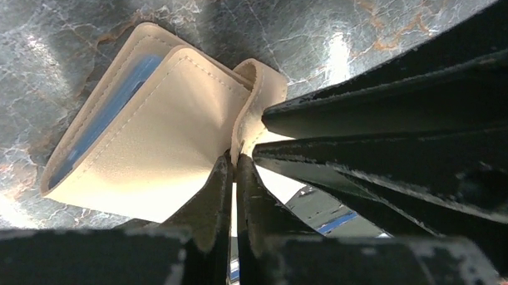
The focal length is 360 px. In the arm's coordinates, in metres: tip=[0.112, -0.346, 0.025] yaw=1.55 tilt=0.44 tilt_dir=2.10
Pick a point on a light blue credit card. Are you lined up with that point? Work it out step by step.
Light blue credit card: pixel (108, 112)
Where the gripper would land: (219, 137)
Error right in the picture: about -0.043 m
Error up in the picture: about 0.032 m
Picture right, in the arm's axes = (cos(yaw), sin(yaw)) = (cos(1.55), sin(1.55)) = (0.021, 1.000)
Picture up, in the arm's axes = (-sin(yaw), cos(yaw)) = (-1.000, 0.021)
Move = error right * picture right + error up * picture up = -0.043 * (0.021, 1.000) + 0.032 * (-1.000, 0.021) = (-0.033, -0.042) m
Target = tip + move = (0.112, -0.346) + (-0.033, -0.042) = (0.079, -0.388) m
Distance to move = sqrt((-0.033)^2 + (-0.042)^2) = 0.053 m
Lined up (within 0.02 m)? 0.053 >= 0.02, so no
